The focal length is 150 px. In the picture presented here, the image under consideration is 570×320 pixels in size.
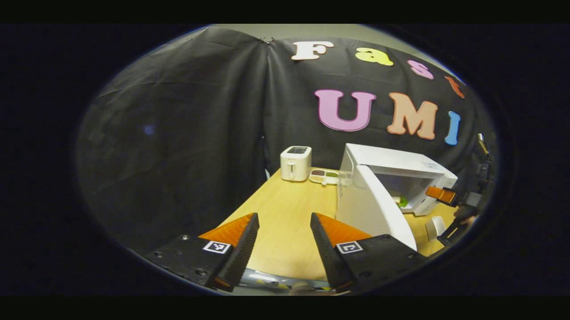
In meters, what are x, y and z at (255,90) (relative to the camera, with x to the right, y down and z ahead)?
(-0.166, -0.462, 0.689)

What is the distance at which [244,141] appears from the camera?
733mm

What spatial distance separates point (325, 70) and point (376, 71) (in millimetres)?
289

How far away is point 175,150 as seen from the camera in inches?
15.60

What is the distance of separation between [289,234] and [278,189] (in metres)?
0.27

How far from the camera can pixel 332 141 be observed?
0.75 meters

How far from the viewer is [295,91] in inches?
27.65

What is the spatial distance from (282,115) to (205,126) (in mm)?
445

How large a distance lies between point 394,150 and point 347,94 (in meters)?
0.40

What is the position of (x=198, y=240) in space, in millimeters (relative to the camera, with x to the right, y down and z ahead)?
(-57, 58, 66)

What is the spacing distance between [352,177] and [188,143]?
57.3 centimetres

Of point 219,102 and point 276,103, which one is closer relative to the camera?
point 219,102

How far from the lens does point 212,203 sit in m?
0.59

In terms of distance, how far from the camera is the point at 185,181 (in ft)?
1.49

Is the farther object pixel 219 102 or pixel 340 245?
pixel 219 102

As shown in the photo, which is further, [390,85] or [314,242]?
[390,85]

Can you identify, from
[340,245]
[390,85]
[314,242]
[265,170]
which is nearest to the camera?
[340,245]

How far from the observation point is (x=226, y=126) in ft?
1.91

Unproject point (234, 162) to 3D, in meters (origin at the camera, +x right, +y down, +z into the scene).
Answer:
(-0.264, 0.000, 0.694)

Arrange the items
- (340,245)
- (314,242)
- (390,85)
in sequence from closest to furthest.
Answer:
(340,245) → (314,242) → (390,85)

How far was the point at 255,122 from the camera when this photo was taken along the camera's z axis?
2.509 feet

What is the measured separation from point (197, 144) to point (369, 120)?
811 mm

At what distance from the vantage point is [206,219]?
0.56 metres
